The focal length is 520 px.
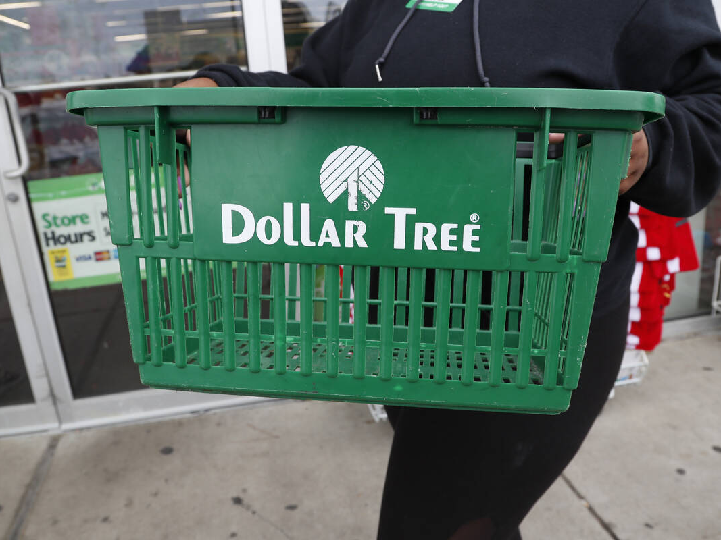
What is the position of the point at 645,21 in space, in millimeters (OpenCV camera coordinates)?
(512, -446, 921)

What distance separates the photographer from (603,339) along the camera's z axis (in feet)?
3.53

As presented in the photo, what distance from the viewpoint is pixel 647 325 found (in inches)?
94.9

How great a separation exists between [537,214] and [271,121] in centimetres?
37

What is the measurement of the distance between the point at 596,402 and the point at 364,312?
2.14 feet

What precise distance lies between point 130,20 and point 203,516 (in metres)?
2.24

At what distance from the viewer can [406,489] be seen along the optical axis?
1104mm

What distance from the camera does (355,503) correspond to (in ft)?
7.21

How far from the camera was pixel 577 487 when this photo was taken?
2.25m

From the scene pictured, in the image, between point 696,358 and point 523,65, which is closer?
point 523,65

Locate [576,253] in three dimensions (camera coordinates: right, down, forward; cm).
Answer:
(29, -2, 69)

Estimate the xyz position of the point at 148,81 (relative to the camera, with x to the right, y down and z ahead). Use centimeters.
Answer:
(-102, -91, 252)

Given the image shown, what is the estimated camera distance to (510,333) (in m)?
0.86

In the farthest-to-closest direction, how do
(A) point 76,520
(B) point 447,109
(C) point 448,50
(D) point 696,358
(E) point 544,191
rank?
(D) point 696,358 → (A) point 76,520 → (C) point 448,50 → (E) point 544,191 → (B) point 447,109

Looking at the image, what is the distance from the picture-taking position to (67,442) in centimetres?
270

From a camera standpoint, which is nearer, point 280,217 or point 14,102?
point 280,217

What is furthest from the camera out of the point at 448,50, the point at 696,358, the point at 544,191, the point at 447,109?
the point at 696,358

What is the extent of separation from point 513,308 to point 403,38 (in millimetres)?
631

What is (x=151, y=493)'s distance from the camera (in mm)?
2272

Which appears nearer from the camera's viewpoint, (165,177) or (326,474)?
(165,177)

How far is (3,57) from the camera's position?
7.81ft

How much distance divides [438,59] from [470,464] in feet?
2.66

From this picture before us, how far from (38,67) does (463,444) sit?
253 centimetres
